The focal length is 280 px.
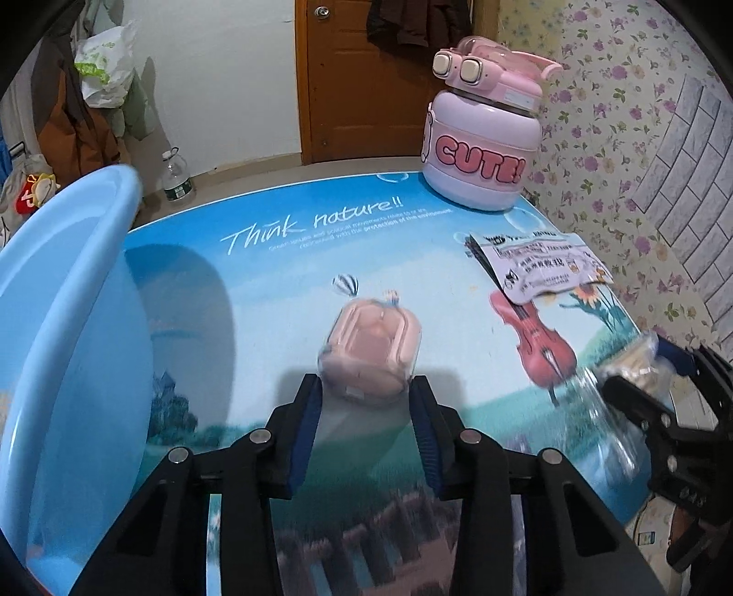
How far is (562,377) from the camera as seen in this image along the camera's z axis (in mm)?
135

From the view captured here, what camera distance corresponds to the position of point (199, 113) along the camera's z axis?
3.208 feet

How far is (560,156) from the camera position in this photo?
2.786 feet

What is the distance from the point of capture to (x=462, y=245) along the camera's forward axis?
203 millimetres

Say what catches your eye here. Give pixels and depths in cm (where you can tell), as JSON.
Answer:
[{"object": "blue basin", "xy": [69, 321]}, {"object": "pink earbud case", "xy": [371, 349], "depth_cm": 11.4}]

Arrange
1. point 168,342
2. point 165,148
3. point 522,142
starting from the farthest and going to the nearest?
point 165,148
point 522,142
point 168,342

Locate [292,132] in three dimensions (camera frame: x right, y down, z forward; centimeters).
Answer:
(-39.3, -95.8, 126.5)

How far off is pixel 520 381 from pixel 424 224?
14.0 cm

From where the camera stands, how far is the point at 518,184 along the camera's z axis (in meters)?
0.208

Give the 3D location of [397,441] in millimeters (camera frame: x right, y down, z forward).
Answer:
(14, 58, 116)

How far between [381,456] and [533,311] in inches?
5.30

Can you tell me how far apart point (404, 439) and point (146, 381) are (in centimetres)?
12.8

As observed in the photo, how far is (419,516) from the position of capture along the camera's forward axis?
9.4 centimetres

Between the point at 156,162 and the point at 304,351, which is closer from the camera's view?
the point at 304,351

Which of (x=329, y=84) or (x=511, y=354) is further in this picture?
(x=329, y=84)

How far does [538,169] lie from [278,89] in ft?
4.314

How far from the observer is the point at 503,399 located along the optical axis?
0.128m

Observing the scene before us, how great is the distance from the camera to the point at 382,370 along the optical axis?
110 millimetres
